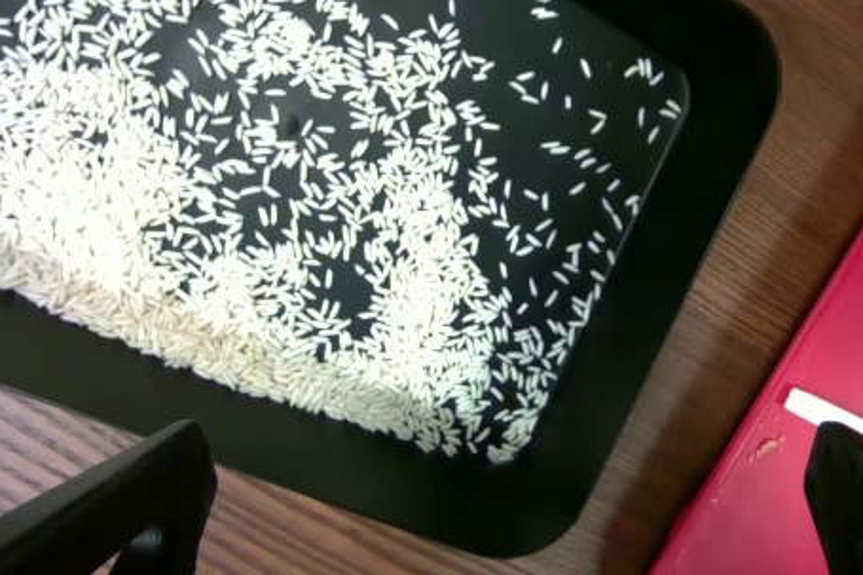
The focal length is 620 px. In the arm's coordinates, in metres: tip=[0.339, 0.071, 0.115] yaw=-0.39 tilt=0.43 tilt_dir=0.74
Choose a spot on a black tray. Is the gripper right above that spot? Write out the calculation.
Black tray: pixel (495, 509)
Going straight down, the gripper lands at: (445, 306)
Offset right in the picture ≈ 0.016 m
Offset up in the picture ≈ -0.067 m
Picture right, in the arm's axes = (cos(yaw), sin(yaw)) = (cos(-0.39), sin(-0.39)) = (0.925, -0.380)
Picture up, in the arm's axes = (-sin(yaw), cos(yaw)) = (0.380, 0.925)
Move = offset right × picture right + offset up × picture up = 0.016 × (0.925, -0.380) + (-0.067) × (0.380, 0.925) = (-0.011, -0.068) m
Goal = tip + move = (0.339, 0.071) + (-0.011, -0.068) = (0.328, 0.003) m
Distance to move = √((-0.011)² + (-0.068)²) = 0.069 m
Lined up (within 0.02 m)? 0.069 ≥ 0.02, so no
